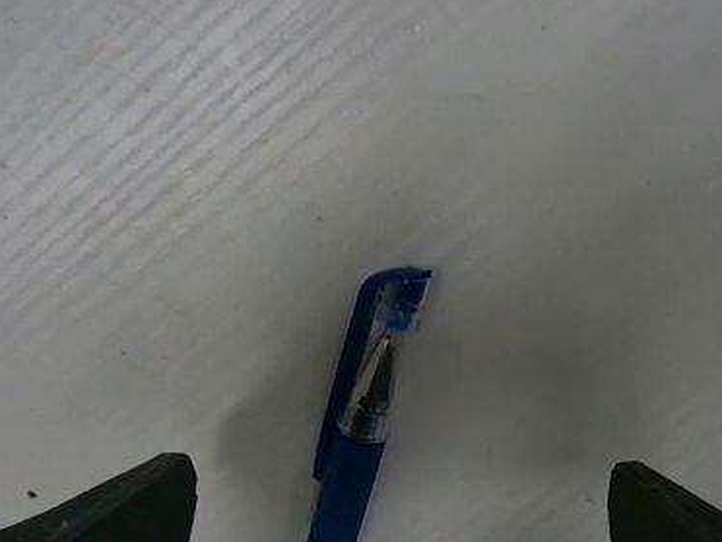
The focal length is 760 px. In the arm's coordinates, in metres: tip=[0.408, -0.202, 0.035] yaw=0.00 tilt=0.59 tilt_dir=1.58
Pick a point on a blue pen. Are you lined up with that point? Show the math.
Blue pen: at (340, 492)
Where the gripper would land: (399, 456)
Gap right in the image ≈ -0.012 m
Gap up in the image ≈ -0.006 m
Image right, in the arm's axes = (cos(yaw), sin(yaw)) = (cos(0.00), sin(0.00)) = (1.000, 0.000)
Image up, in the arm's axes = (-sin(yaw), cos(yaw)) = (0.000, 1.000)
Move = gap right × image right + gap up × image up = -0.012 × (1.000, 0.000) + (-0.006) × (0.000, 1.000) = (-0.012, -0.006) m
Goal = tip + move = (0.408, -0.202) + (-0.012, -0.006) = (0.396, -0.208) m
Length of the move = √((-0.012)² + (-0.006)²) = 0.013 m
Lined up (within 0.02 m)? 0.013 < 0.02, so yes
